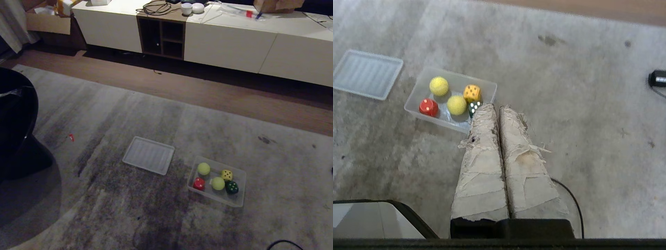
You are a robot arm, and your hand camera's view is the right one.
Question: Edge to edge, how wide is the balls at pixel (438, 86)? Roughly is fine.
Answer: 7 cm

